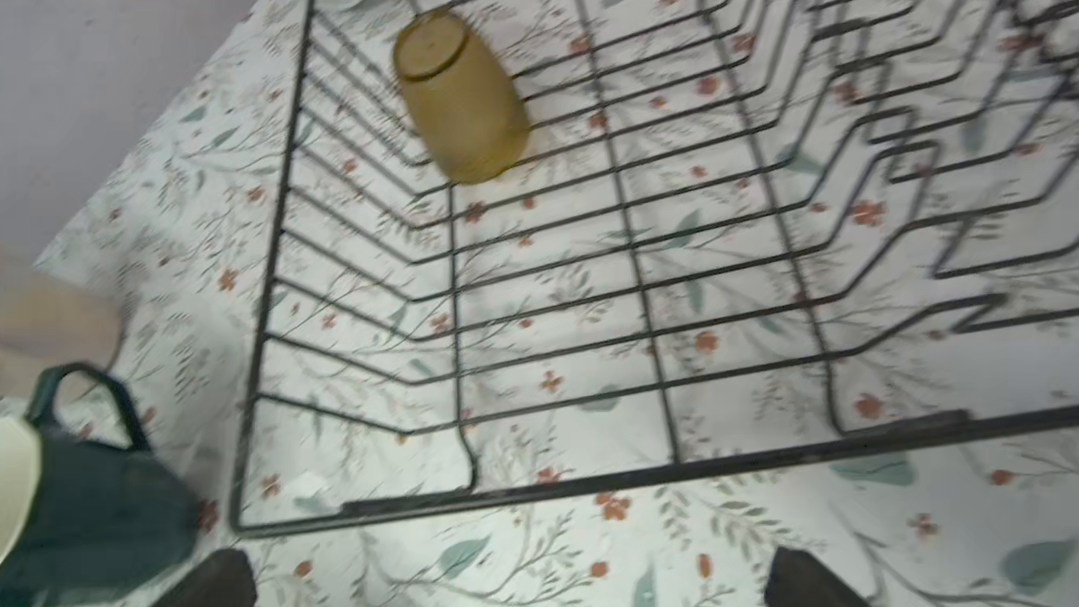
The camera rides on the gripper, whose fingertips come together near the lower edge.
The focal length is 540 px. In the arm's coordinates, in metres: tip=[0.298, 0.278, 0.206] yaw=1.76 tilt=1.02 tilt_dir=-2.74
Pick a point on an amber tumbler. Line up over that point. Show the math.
Amber tumbler: pixel (457, 87)
Spot straight below the gripper: (648, 601)
Gap right in the picture ≈ -0.067 m
Gap up in the picture ≈ 0.238 m
Picture right, in the arm's axes = (cos(yaw), sin(yaw)) = (cos(1.76), sin(1.76)) = (-0.188, 0.982)
Picture up, in the arm's axes = (-sin(yaw), cos(yaw)) = (-0.982, -0.188)
Move = gap right * picture right + gap up * picture up = -0.067 * (-0.188, 0.982) + 0.238 * (-0.982, -0.188) = (-0.221, -0.111) m
New position = tip + move = (0.298, 0.278) + (-0.221, -0.111) = (0.077, 0.167) m
Distance to move = sqrt((-0.221)^2 + (-0.111)^2) = 0.247 m
Lined up to begin with (within 0.02 m)? 0.247 >= 0.02, so no
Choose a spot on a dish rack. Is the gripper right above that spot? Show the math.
Dish rack: pixel (891, 204)
Spot straight below the gripper: (648, 601)
Gap right in the picture ≈ 0.152 m
Gap up in the picture ≈ 0.176 m
Picture right, in the arm's axes = (cos(yaw), sin(yaw)) = (cos(1.76), sin(1.76)) = (-0.188, 0.982)
Picture up, in the arm's axes = (-sin(yaw), cos(yaw)) = (-0.982, -0.188)
Move = gap right * picture right + gap up * picture up = 0.152 * (-0.188, 0.982) + 0.176 * (-0.982, -0.188) = (-0.201, 0.116) m
New position = tip + move = (0.298, 0.278) + (-0.201, 0.116) = (0.097, 0.394) m
Distance to move = sqrt((-0.201)^2 + 0.116^2) = 0.232 m
Lined up (within 0.02 m)? 0.232 >= 0.02, so no
